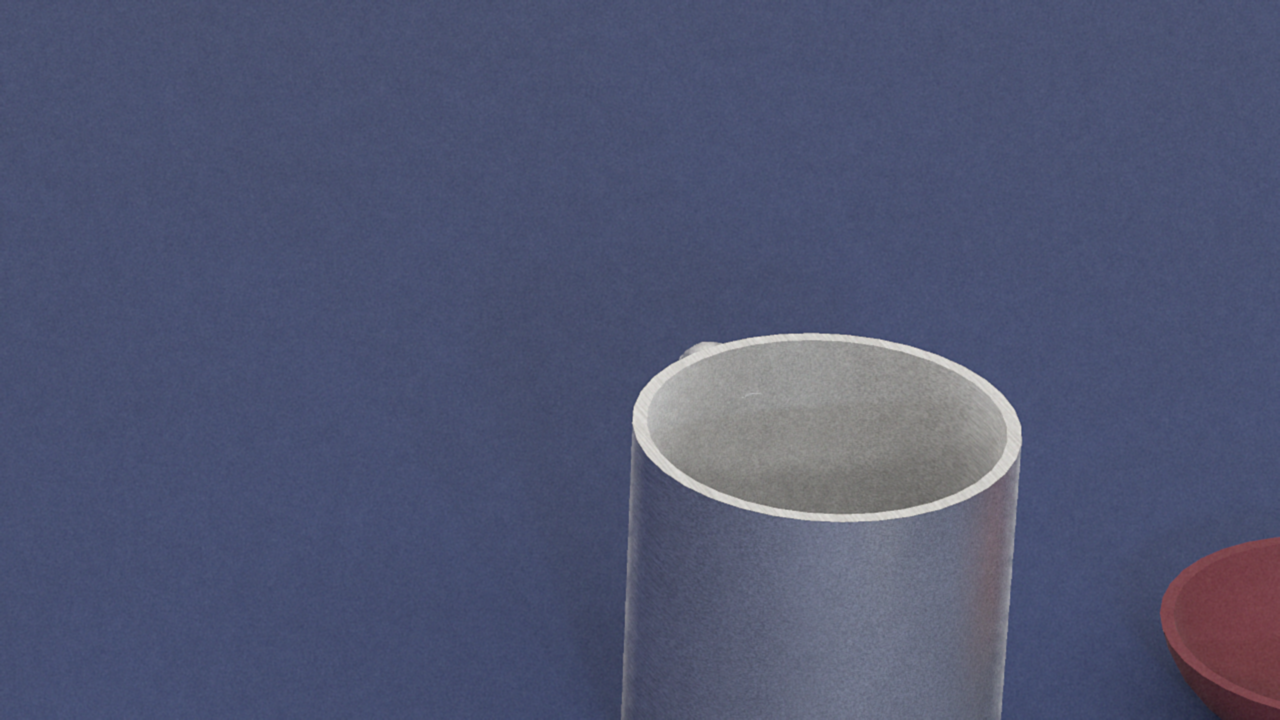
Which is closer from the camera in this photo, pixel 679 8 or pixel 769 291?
pixel 769 291

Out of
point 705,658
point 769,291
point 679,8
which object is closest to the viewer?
point 705,658

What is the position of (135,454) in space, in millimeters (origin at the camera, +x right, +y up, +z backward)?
(-121, -23, -1384)

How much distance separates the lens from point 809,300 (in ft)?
4.810

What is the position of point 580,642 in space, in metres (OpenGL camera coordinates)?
(-0.014, -0.064, -1.314)

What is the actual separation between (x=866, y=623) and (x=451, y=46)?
1.378 ft

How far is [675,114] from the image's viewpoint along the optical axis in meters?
1.559

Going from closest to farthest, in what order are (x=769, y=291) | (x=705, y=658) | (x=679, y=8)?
(x=705, y=658) < (x=769, y=291) < (x=679, y=8)

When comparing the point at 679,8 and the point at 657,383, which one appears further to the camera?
the point at 679,8

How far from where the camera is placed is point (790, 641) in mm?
1211

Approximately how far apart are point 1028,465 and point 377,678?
0.187 meters

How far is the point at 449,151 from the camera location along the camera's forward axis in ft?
5.034

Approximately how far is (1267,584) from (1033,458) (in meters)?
0.098

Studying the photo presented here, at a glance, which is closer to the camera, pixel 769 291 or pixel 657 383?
pixel 657 383

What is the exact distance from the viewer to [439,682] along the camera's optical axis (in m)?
1.297

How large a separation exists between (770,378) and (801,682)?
8.4 cm

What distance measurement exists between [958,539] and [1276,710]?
0.092 meters

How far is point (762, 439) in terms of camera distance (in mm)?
1277

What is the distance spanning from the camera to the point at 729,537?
3.954 ft

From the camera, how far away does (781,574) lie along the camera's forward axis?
120.4cm

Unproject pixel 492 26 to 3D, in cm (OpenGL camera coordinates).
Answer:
(-4.1, 9.3, -160.5)

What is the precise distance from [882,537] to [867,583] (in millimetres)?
11

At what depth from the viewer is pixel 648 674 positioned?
4.066ft
